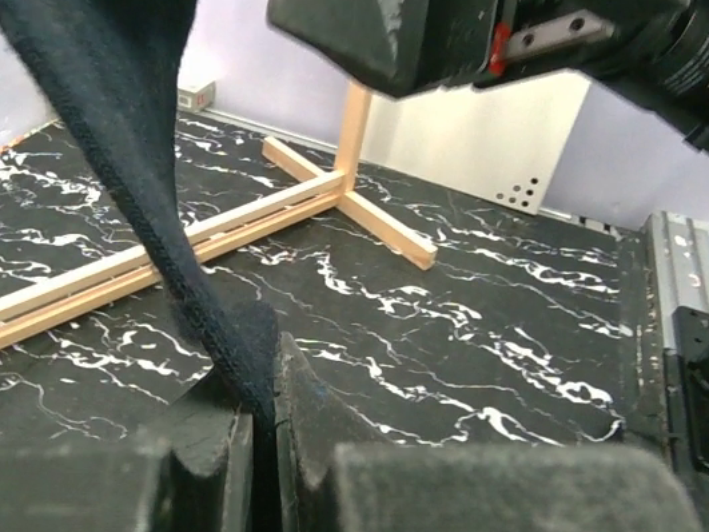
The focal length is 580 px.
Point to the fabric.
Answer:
[120, 107]

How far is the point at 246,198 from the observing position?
64.9 cm

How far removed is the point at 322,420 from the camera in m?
0.085

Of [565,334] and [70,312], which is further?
[565,334]

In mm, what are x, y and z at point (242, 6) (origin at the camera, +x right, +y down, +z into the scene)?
(-154, -355, 777)

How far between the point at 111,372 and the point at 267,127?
493 mm

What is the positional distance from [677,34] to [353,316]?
13.15 inches

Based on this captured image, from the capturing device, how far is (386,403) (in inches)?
18.32

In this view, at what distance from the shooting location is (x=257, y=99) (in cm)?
84.7

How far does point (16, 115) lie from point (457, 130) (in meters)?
0.550

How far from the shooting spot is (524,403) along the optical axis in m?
0.493

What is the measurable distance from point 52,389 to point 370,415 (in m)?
0.244

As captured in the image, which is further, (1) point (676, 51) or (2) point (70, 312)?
(2) point (70, 312)

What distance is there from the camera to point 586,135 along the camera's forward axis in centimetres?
73.4

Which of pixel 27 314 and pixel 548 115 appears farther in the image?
pixel 548 115

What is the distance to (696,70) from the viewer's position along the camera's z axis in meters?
0.284

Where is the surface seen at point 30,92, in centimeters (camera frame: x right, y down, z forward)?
(-41.8, -22.4, 69.5)

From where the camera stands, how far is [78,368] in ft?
1.405
